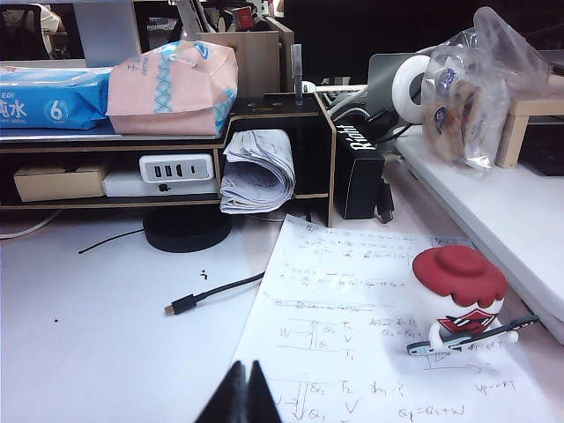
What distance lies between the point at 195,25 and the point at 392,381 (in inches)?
22.41

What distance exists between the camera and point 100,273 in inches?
15.78

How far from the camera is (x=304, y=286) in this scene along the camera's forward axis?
378 mm

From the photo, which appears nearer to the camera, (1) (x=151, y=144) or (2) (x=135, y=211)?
(1) (x=151, y=144)

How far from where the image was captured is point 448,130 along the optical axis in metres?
0.469

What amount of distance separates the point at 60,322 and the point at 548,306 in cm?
38.6

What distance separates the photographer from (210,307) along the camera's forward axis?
356mm

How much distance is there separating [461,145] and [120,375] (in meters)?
0.416

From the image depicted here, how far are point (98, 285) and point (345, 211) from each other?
11.09 inches

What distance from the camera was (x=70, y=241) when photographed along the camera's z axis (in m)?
0.454

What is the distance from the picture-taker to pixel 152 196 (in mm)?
454

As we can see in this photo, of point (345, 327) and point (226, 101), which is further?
point (226, 101)

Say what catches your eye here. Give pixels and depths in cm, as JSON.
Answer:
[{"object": "red white figurine", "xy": [457, 303], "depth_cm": 27.5}, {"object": "sheet", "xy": [352, 335], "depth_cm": 32.3}]

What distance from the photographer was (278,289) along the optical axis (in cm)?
37.5

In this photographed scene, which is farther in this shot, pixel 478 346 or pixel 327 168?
pixel 327 168

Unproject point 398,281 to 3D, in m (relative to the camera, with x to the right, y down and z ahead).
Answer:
(0.107, 0.069, 0.386)

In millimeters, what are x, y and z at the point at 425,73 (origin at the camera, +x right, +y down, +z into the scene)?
(174, -172, 506)

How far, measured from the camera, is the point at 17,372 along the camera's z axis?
0.293 m
